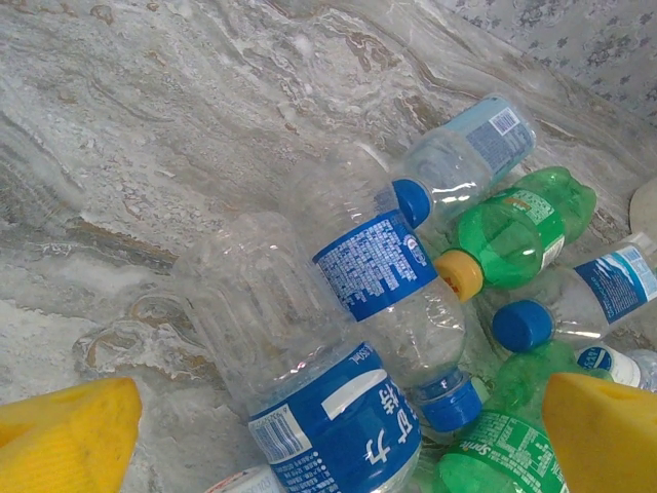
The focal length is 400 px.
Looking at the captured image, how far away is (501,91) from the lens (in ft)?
1.380

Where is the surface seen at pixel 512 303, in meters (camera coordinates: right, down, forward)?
(0.113, 0.035, 0.252)

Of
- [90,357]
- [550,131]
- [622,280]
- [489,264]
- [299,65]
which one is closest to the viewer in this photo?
[90,357]

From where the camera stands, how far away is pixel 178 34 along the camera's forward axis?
274mm

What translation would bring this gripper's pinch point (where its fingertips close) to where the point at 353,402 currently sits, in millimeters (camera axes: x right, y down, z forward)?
(6, 24, 60)

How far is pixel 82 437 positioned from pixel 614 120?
2.068ft

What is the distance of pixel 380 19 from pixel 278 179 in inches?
9.04

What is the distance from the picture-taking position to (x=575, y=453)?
8.1 centimetres

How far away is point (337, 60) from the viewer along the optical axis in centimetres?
33.2

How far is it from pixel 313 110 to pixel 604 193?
1.083 feet

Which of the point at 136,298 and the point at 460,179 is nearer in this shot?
the point at 136,298

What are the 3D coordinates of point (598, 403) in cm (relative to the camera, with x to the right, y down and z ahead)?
(4.9, 2.9, 7.4)

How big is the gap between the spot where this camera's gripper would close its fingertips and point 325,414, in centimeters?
6.2

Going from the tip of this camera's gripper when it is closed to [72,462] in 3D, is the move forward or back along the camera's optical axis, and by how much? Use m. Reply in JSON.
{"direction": "back", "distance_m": 0.021}

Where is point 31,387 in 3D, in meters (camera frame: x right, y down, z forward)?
(-0.125, 0.058, 0.165)

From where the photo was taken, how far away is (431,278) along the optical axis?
0.666 ft

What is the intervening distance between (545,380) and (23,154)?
298mm

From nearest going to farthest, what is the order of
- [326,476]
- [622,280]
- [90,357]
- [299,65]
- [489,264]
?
[326,476]
[90,357]
[489,264]
[622,280]
[299,65]

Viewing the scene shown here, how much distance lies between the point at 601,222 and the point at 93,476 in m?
0.453

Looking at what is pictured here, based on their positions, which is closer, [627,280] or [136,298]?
[136,298]

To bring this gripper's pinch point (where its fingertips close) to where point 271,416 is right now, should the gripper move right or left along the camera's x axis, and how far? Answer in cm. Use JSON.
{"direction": "left", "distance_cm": 2.5}

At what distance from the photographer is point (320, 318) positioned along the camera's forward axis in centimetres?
16.5

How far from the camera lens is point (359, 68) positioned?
0.340 metres

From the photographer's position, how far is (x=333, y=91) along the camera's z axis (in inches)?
12.36

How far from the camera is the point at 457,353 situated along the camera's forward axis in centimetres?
20.4

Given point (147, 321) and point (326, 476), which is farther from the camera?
point (147, 321)
